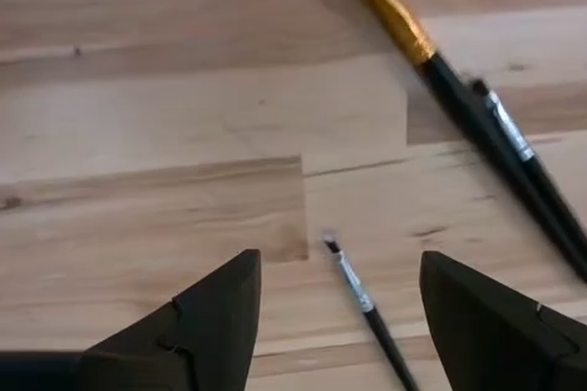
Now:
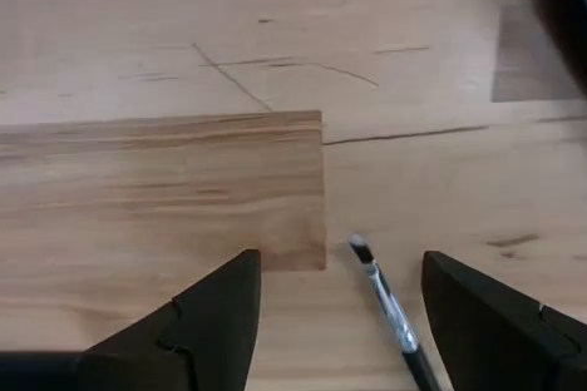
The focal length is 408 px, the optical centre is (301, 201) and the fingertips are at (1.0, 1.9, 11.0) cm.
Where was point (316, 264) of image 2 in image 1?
[302, 256]
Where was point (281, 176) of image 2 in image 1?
[276, 198]
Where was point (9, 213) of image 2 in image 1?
[86, 235]
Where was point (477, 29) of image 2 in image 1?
[393, 101]
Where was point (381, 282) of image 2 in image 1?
[346, 265]
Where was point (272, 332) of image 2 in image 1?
[270, 307]
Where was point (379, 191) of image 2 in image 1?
[341, 204]
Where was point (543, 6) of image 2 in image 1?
[431, 88]
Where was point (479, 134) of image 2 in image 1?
[401, 165]
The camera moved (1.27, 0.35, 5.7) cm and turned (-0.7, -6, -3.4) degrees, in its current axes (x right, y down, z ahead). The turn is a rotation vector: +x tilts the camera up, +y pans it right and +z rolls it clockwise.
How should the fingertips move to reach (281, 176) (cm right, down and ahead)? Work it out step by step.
In image 1: (276, 198)
Lens distortion: small
Without the rotation = (276, 198) rotated by (0.7, 6, 3.4) degrees = (319, 193)
Shift in x = 319 - 281 = 38 px
Pixels from centre = 319 - 301 = 18 px
Depth = (focal length × move right - pixels from centre × move ahead) / shift = (408 × 1.27 - 18 × 5.7) / 38 = (518.16 - 102.6) / 38 = 415.56 / 38 = 10.9 cm
Right of the camera = (x - centre x) × depth / focal length = (281 - 301) × 10.9 / 408 = -0.5 cm
Down from the camera = (y - centre y) × depth / focal length = (176 - 201) × 10.9 / 408 = -0.7 cm
Offset = (right, down, depth) - fingertips = (-0.5, -0.7, 10.9) - (1.0, 1.9, 11.0) = (-1.5, -2.6, -0.1) cm
Between the fingers? no
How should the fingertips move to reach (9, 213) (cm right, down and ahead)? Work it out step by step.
In image 1: (86, 235)
Lens distortion: small
Without the rotation = (86, 235) rotated by (0.7, 6, 3.4) degrees = (137, 218)
Shift in x = 137 - 9 = 128 px
Pixels from centre = 137 - 301 = -164 px
Depth = (focal length × move right - pixels from centre × move ahead) / shift = (408 × 1.27 - (-164) × 5.7) / 128 = (518.16 - (-934.8)) / 128 = 1452.96 / 128 = 11.4 cm
Right of the camera = (x - centre x) × depth / focal length = (9 - 301) × 11.4 / 408 = -8.2 cm
Down from the camera = (y - centre y) × depth / focal length = (213 - 201) × 11.4 / 408 = 0.3 cm
Offset = (right, down, depth) - fingertips = (-8.2, 0.3, 11.4) - (1.0, 1.9, 11.0) = (-9.2, -1.6, 0.4) cm
Between the fingers? no
